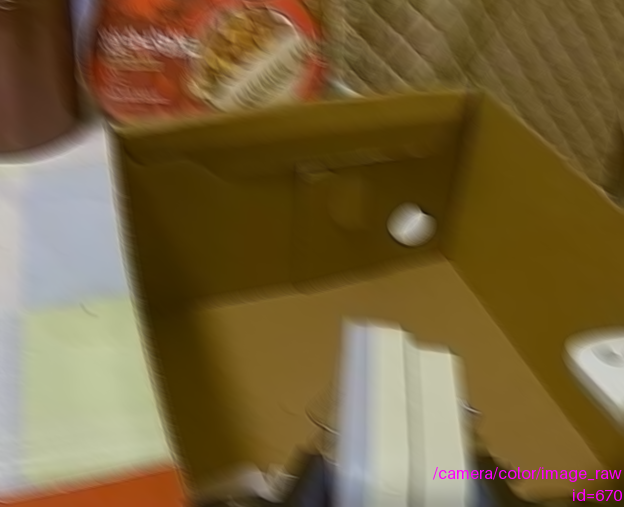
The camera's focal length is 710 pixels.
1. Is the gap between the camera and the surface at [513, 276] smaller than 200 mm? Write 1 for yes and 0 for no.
0
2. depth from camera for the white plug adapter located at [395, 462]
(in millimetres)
132
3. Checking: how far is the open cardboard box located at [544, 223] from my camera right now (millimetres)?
368
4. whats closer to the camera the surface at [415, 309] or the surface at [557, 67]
surface at [415, 309]
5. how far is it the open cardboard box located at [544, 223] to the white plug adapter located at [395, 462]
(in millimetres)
266
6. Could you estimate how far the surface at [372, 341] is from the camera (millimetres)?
166
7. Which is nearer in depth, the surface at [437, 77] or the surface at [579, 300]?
surface at [579, 300]
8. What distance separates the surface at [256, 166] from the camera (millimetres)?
388
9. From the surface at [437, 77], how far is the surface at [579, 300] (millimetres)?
423
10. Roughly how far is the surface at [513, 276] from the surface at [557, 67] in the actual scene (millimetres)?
458
